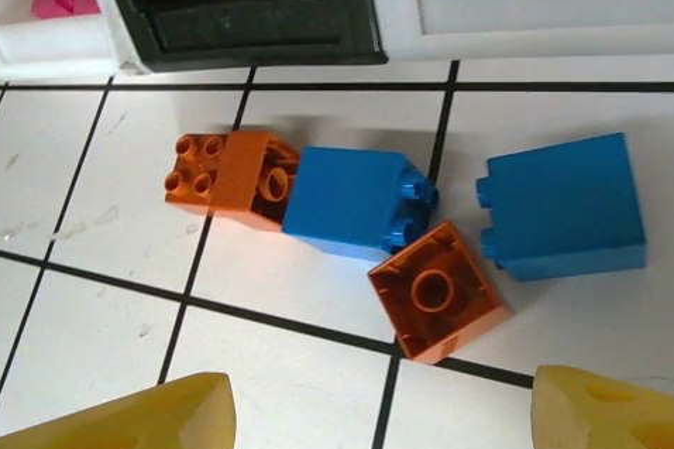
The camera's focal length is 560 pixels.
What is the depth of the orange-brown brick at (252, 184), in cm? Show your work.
True size ≈ 3.5 cm
Edge pixels: (242, 223), (266, 131)
Apparent size = √((266 - 242)² + (223 - 131)²) = 95 px
Depth = focal length × true size / apparent size = 560 × 3.5 / 95 = 20.6 cm
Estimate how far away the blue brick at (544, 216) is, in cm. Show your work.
True size ≈ 3.8 cm
Edge pixels: (494, 226), (636, 199)
Apparent size = √((636 - 494)² + (226 - 199)²) = 145 px
Depth = focal length × true size / apparent size = 560 × 3.8 / 145 = 14.7 cm
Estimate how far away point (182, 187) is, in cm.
22.7
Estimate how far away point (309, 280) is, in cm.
21.4
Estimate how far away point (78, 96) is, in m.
0.316
